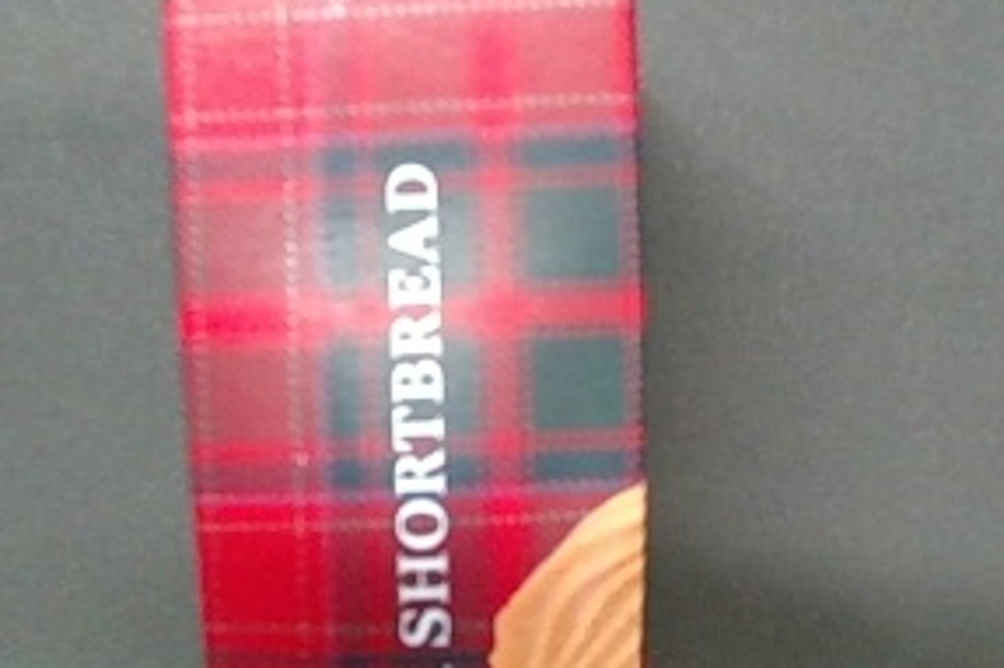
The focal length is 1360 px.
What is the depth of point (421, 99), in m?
0.110
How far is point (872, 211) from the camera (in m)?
0.218
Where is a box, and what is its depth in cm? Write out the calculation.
Pixel: (400, 75)
Opposite edges: (197, 520), (640, 498)
Size in the image = √((640 − 197)² + (520 − 498)²) = 444 px
True size ≈ 3.8 cm
Distance = focal length × true size ÷ size in the image = 1360 × 3.8 ÷ 444 = 11.6 cm
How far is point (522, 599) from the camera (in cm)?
11.4
